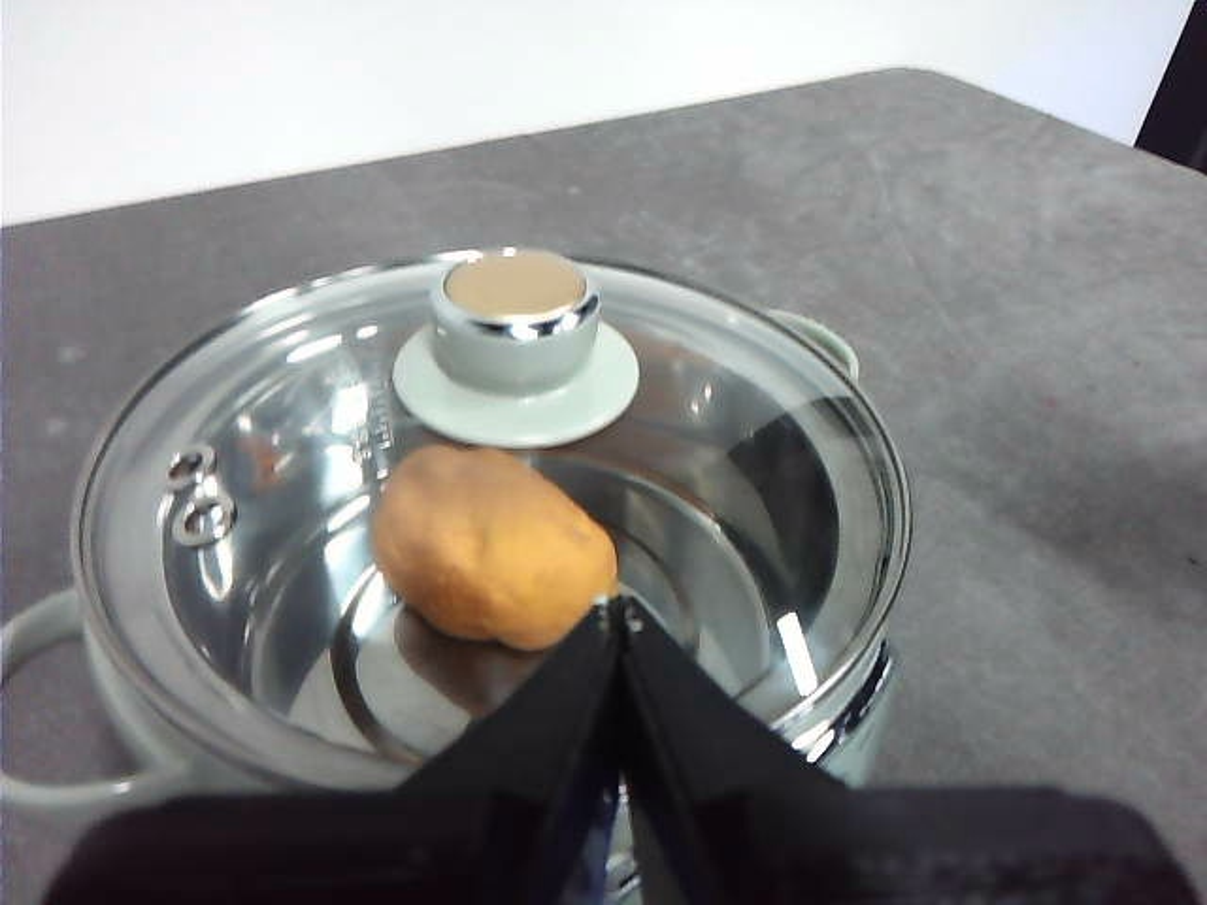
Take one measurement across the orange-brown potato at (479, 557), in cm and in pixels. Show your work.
Actual span: about 6.4 cm
Edge pixels: (425, 619), (548, 481)
Span in the image = sqrt((548 - 425)^2 + (619 - 481)^2) = 185 px
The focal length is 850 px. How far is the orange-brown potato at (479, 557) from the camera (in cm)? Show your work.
Depth = focal length * actual span / span in the image = 850 * 6.4 / 185 = 29.4 cm
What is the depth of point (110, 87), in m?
0.610
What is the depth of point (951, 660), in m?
0.378
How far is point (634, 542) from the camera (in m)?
0.352
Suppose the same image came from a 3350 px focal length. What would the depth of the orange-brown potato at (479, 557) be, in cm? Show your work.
Depth = focal length * actual span / span in the image = 3350 * 6.4 / 185 = 115.9 cm
